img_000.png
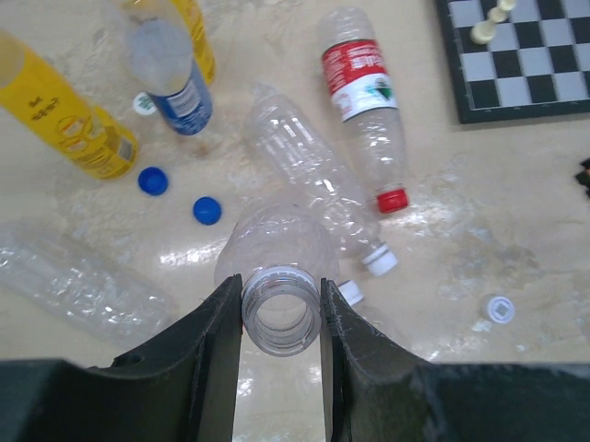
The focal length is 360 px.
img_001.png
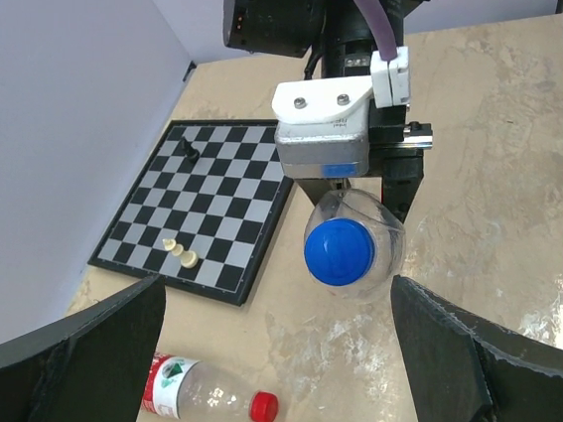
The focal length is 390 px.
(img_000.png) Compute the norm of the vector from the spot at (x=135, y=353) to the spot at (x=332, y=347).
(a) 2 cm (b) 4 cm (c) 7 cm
(b) 4 cm

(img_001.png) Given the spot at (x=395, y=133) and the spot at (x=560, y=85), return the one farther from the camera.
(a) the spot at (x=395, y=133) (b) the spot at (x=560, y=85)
(b) the spot at (x=560, y=85)

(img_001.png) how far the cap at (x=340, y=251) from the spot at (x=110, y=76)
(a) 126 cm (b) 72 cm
(b) 72 cm

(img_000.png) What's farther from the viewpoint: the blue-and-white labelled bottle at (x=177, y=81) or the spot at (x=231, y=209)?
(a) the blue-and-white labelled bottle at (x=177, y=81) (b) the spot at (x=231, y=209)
(b) the spot at (x=231, y=209)

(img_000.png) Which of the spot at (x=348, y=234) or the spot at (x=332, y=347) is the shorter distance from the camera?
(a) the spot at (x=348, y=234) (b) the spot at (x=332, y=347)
(b) the spot at (x=332, y=347)

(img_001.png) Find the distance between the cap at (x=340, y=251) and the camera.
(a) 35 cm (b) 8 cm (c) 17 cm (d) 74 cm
(c) 17 cm

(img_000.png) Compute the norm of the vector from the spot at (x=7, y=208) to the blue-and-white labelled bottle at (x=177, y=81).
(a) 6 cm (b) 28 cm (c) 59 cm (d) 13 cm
(b) 28 cm

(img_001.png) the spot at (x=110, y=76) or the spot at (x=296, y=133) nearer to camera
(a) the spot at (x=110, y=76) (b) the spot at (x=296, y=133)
(b) the spot at (x=296, y=133)

